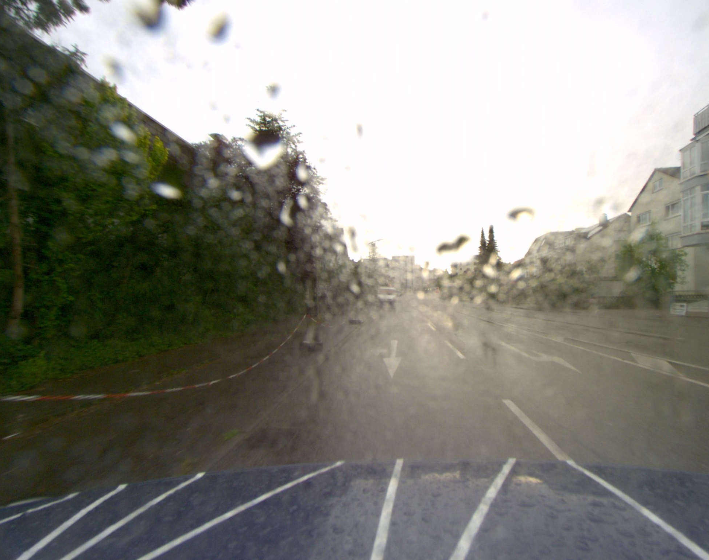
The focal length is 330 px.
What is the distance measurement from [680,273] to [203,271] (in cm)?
3384

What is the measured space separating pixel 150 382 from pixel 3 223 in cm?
402

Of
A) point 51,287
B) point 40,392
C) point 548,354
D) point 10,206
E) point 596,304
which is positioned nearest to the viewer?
point 40,392

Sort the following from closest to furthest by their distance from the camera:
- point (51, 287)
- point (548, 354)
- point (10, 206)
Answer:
point (10, 206), point (51, 287), point (548, 354)

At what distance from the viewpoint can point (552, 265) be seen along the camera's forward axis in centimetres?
5166

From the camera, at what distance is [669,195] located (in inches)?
989

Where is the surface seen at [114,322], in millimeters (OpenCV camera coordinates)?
(-5539, 1034, 8720)

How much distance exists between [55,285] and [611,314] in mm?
23783

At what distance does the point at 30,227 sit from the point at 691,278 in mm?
36029

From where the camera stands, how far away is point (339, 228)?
48886 mm

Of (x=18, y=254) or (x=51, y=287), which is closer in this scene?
(x=18, y=254)

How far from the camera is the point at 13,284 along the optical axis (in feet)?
21.6

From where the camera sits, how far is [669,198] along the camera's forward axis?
82.5 ft

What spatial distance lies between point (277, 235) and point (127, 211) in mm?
7559

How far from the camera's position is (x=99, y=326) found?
854 centimetres

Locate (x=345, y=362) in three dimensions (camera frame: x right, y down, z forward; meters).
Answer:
(-0.14, 2.05, 8.24)

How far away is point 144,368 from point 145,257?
3071 mm

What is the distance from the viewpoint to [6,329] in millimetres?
6617

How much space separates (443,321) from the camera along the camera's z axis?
17.8 metres

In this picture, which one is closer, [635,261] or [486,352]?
[486,352]

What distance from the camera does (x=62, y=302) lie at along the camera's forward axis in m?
7.67

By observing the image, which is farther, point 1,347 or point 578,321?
point 578,321

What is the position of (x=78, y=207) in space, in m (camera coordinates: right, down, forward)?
(-5.18, -1.37, 7.29)
